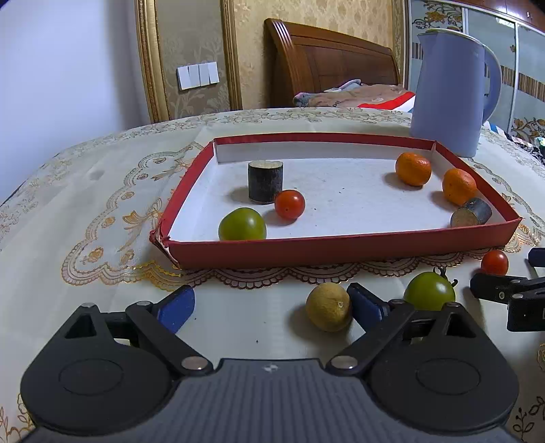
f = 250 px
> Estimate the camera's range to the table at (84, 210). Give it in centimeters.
Approx. 25.7 centimeters.
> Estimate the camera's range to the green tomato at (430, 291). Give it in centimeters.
Approx. 12.1 centimeters.
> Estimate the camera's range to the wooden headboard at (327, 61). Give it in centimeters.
Approx. 121.9 centimeters.
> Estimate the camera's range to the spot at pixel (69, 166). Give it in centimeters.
Approx. 40.1 centimeters.
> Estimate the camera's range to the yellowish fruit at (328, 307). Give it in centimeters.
Approx. 12.2 centimeters.
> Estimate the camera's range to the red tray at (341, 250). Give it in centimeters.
Approx. 16.1 centimeters.
